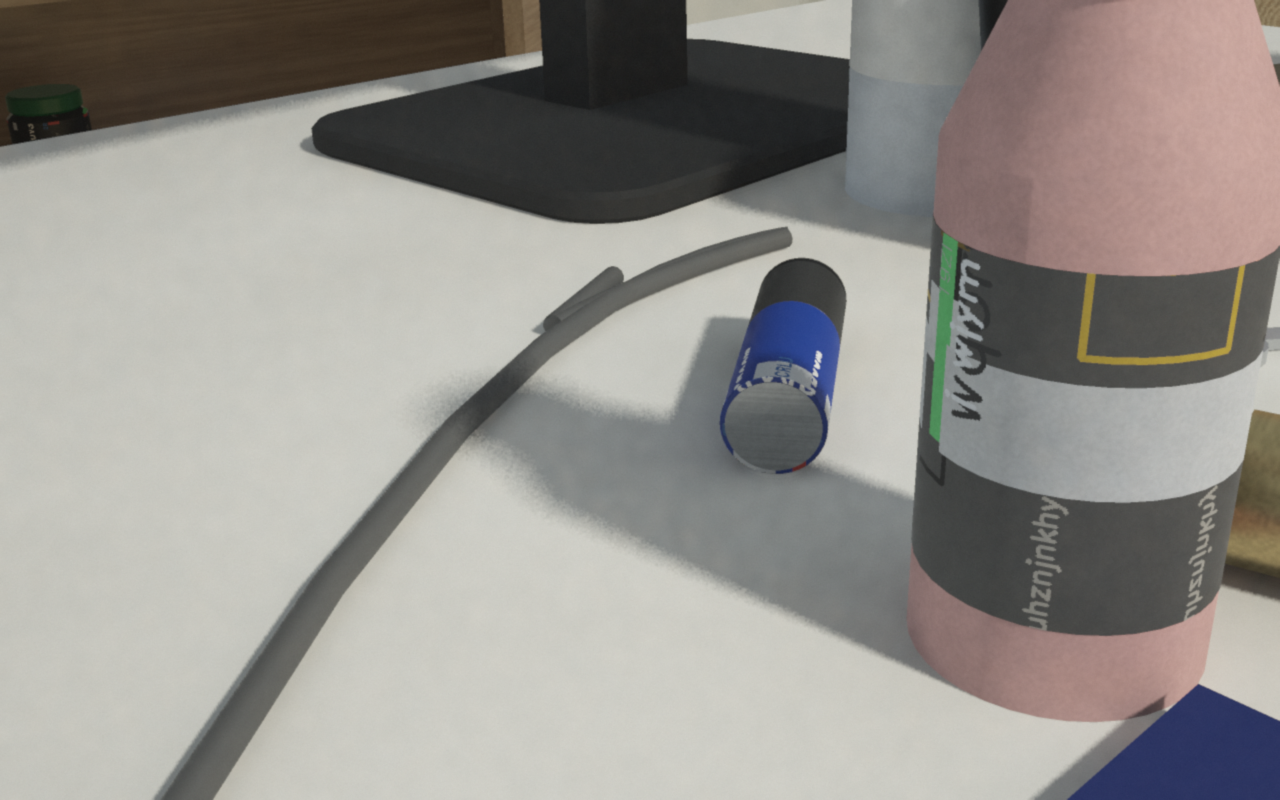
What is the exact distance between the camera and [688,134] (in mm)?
474

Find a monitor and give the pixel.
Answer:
[608, 118]

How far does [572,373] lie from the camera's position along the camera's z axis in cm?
31.5

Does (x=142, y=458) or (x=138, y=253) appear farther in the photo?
(x=138, y=253)

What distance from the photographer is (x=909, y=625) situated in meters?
0.217

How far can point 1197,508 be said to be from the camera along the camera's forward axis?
185 millimetres

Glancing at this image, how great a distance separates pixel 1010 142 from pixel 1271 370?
167 mm

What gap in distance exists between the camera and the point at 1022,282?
0.174 m

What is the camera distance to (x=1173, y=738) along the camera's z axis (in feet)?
0.600

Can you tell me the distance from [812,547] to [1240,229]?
98 mm

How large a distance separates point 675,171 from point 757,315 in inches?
5.77

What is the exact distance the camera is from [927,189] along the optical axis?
0.411 meters

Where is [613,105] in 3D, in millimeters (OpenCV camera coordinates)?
(-10, -112, 518)

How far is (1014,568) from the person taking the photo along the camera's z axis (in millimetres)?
190

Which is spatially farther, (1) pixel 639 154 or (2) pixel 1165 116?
(1) pixel 639 154

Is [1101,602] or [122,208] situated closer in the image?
[1101,602]

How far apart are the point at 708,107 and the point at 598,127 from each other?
0.159 ft

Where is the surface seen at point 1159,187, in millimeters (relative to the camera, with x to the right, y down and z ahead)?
(62, -25, 163)
